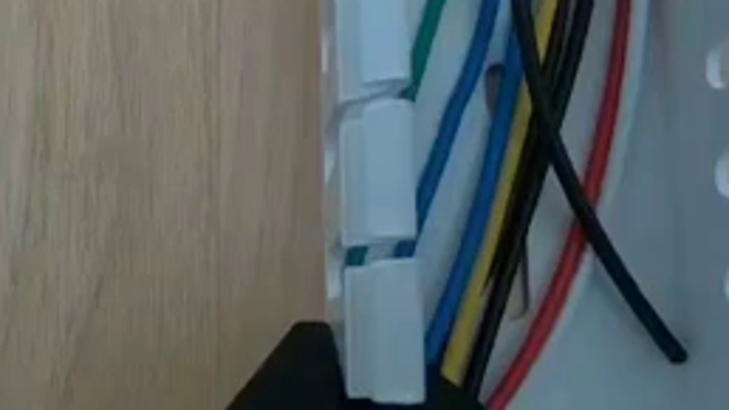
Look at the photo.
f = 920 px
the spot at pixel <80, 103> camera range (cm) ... 12.7
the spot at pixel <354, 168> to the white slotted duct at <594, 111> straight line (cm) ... 5.8
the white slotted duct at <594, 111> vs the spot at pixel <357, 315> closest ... spot at pixel <357, 315>
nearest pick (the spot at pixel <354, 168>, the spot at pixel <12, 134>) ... spot at pixel <354, 168>
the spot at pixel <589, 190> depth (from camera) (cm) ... 13.3
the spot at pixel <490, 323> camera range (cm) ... 12.6
